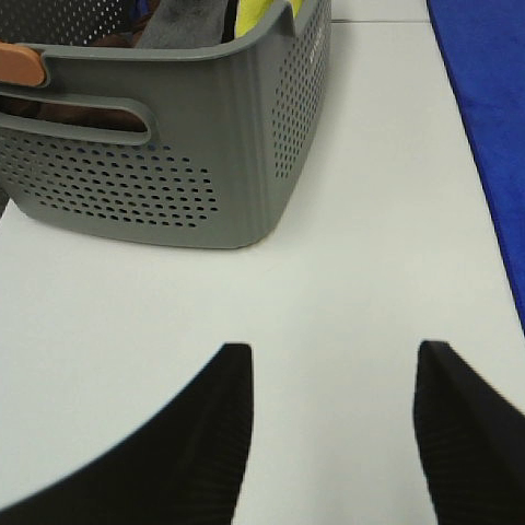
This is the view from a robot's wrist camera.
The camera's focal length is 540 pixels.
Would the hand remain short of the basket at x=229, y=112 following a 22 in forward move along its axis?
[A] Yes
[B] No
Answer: B
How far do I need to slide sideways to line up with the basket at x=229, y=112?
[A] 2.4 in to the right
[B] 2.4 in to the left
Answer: B
